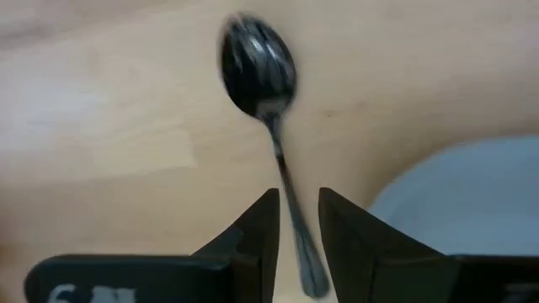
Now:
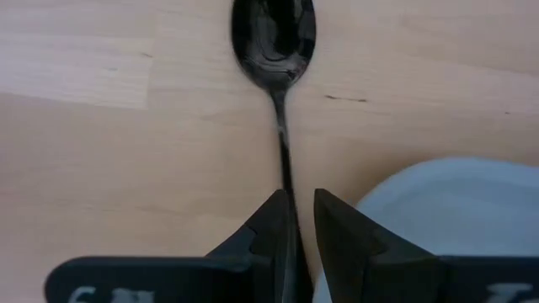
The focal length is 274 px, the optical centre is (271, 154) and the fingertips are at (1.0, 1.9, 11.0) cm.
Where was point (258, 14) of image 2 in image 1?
[240, 69]
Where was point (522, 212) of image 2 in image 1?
out of view
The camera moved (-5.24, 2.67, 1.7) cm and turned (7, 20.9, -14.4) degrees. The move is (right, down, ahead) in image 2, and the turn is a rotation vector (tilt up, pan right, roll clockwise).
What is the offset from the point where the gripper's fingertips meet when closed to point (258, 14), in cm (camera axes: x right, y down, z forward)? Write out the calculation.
In image 1: (240, 69)
Lens distortion: small
With the camera's turn undone = (240, 69) rotated by (-7, -20.9, 14.4) degrees = (154, 80)
Disparity in x = 154 − 258 = -104 px
Pixels from centre = 154 − 271 = -117 px
Depth = (focal length × move right − pixels from centre × move ahead) ÷ disparity = (274 × (-5.24) − (-117) × 1.7) ÷ (-104) = (-1435.76 − (-198.9)) ÷ (-104) = -1236.86 ÷ (-104) = 11.9 cm
Right of the camera = (x − centre x) × depth ÷ focal length = (258 − 271) × 11.9 ÷ 274 = -0.6 cm
Down from the camera = (y − centre y) × depth ÷ focal length = (14 − 154) × 11.9 ÷ 274 = -6.1 cm
From the fingertips = (right, down, depth) − fingertips = (-0.6, -6.1, 11.9) − (1.0, 1.9, 11.0) = (-1.6, -8.0, 0.9) cm
Between the fingers? no
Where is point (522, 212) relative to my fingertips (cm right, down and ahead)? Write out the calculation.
In image 1: out of view, so can't triangulate
Depth ≈ 14.2 cm
Right of the camera ≈ 13.2 cm
Down from the camera ≈ 3.1 cm
From the fingertips = (right, down, depth) − fingertips = (13.2, 3.1, 14.2) − (1.0, 1.9, 11.0) = (12.2, 1.2, 3.2) cm
Between the fingers? no
